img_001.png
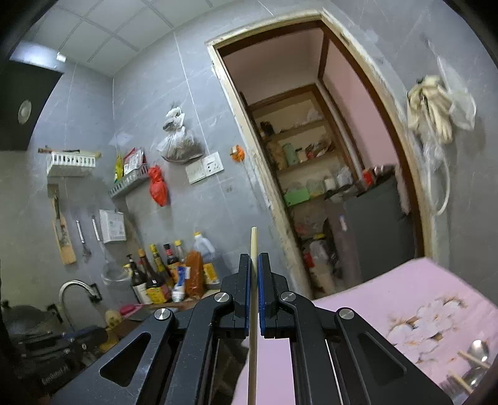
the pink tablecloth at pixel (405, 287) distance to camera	11.8 inches.
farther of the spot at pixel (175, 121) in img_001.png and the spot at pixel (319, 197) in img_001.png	The spot at pixel (319, 197) in img_001.png.
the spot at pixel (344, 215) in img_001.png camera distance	42.8 inches.
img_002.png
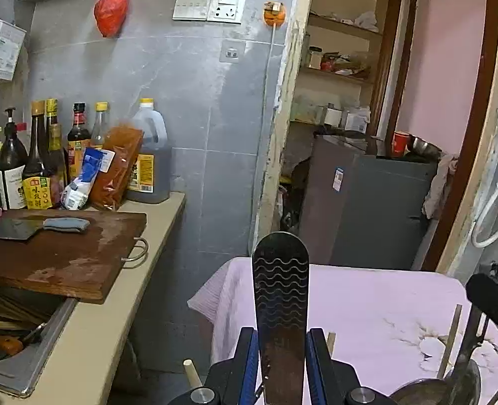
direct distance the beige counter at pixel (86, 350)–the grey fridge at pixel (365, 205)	46.6 inches.
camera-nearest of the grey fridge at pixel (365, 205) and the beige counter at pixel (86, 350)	The beige counter.
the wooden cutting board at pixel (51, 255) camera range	16.7 inches.
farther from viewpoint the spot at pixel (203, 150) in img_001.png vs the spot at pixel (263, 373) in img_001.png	The spot at pixel (203, 150) in img_001.png.
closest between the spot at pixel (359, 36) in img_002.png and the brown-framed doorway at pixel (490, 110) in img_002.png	The brown-framed doorway at pixel (490, 110) in img_002.png.
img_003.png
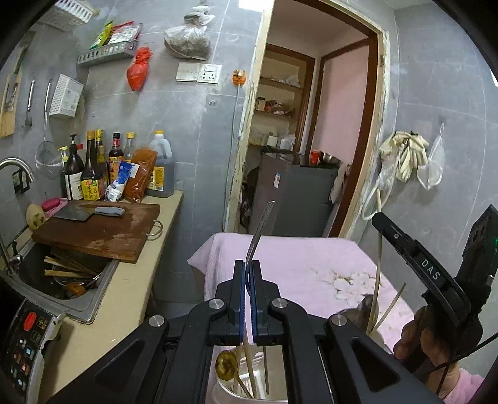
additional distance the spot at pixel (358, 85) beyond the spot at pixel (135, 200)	20.9 inches.
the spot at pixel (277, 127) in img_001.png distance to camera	80.3 inches.
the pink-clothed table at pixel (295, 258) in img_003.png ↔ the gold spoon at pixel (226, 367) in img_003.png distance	15.7 inches.
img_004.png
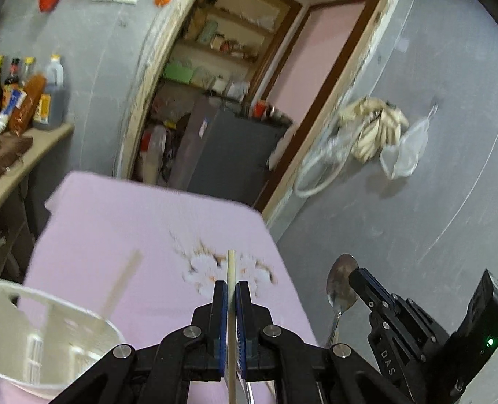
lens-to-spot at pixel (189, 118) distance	59.4 inches.
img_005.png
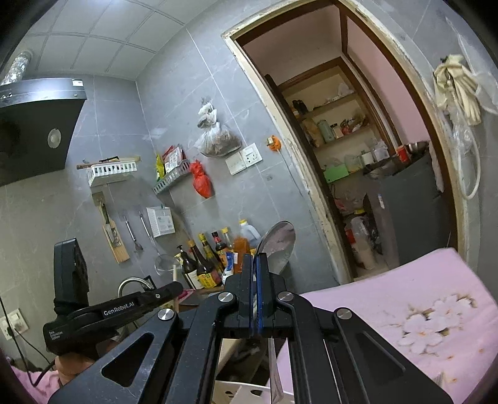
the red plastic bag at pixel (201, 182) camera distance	35.5 inches.
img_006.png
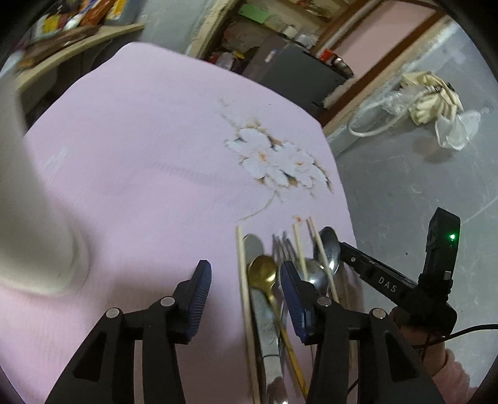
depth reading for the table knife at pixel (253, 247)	6.5 inches.
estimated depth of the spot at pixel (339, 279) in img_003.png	16.9 inches.
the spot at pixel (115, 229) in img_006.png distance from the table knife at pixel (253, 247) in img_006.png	4.5 inches.
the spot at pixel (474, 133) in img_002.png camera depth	33.8 inches.
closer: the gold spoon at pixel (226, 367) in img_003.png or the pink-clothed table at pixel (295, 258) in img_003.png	The gold spoon.
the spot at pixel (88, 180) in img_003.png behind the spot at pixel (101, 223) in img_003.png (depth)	3.4 inches.
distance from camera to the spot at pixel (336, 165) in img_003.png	53.7 inches.
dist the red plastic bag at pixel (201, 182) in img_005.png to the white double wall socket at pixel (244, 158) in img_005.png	9.4 inches.
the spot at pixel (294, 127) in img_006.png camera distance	13.0 inches.
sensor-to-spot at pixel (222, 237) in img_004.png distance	18.7 inches.
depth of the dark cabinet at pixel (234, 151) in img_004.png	49.7 inches.
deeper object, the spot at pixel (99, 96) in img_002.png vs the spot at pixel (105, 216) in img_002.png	The spot at pixel (99, 96) in img_002.png.
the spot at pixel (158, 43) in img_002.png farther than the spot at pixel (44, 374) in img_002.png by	17.3 inches.
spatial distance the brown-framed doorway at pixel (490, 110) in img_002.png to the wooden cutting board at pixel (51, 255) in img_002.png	49.4 inches.
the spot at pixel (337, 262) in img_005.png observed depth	31.5 inches.
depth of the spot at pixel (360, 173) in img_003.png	38.2 inches.
